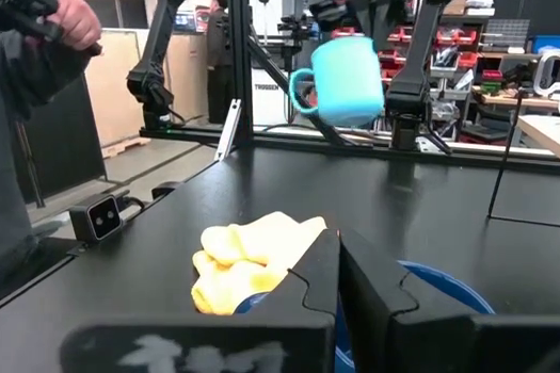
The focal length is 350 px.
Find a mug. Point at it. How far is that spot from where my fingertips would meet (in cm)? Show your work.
Where the fingertips would meet: pixel (336, 241), depth ≈ 10.9 cm
Mug: pixel (347, 70), depth ≈ 41.8 cm
Ahead = object depth − fingertip depth = 41.8 − 10.9 = 30.9 cm
Right of the fingertips ≈ 4.2 cm
Down from the fingertips ≈ -15.3 cm
Distance = √(ahead² + right² + down²) = √(30.9² + 4.2² + (-15.3)²) = 34.7 cm
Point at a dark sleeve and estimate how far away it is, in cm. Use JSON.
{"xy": [213, 32], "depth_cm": 328.3}
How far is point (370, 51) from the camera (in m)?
0.42
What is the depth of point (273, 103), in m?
2.99
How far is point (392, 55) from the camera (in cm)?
240.6
